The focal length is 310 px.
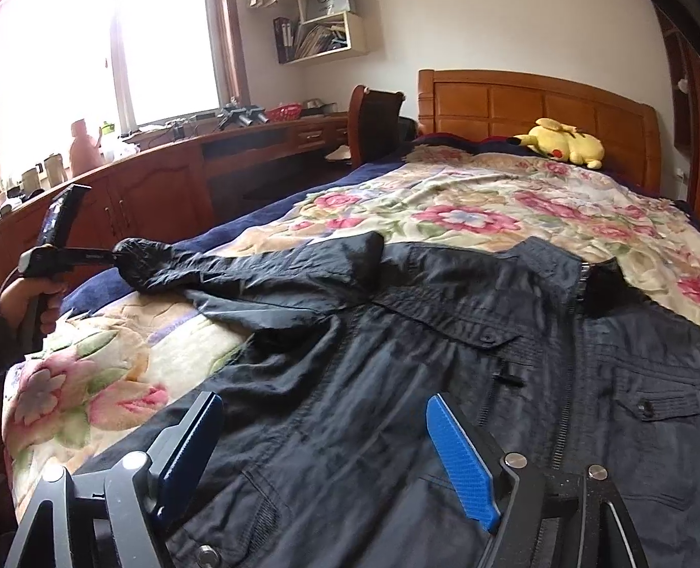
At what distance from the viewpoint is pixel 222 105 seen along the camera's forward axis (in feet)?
5.104

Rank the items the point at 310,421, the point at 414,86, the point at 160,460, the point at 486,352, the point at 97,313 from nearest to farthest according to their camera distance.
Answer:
the point at 160,460 < the point at 310,421 < the point at 486,352 < the point at 97,313 < the point at 414,86

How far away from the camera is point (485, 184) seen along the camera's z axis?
2.984 feet

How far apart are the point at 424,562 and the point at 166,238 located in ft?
3.860

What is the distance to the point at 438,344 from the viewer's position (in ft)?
0.938

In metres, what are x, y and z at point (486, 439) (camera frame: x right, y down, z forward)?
(0.042, 0.045, 0.080)

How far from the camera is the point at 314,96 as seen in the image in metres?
1.979

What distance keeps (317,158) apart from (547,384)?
1660 millimetres

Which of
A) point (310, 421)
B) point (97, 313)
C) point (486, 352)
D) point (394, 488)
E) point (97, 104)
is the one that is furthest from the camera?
point (97, 104)

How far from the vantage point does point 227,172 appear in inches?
48.31

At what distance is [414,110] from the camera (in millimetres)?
1704

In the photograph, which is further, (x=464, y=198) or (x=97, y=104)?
(x=97, y=104)

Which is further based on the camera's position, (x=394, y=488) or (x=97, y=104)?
(x=97, y=104)

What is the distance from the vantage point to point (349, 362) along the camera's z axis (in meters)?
0.278

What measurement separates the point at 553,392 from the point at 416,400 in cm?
12.2

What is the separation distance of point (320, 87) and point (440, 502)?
235.4 cm

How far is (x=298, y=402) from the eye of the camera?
0.814 feet

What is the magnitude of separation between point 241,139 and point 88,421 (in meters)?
1.307

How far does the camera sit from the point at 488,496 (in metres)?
0.060

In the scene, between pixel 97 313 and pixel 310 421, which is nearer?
pixel 310 421

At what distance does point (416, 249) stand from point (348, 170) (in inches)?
42.60

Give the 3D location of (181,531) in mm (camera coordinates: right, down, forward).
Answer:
(-106, 157, 134)

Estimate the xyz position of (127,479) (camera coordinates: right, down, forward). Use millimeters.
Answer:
(-55, 48, 53)
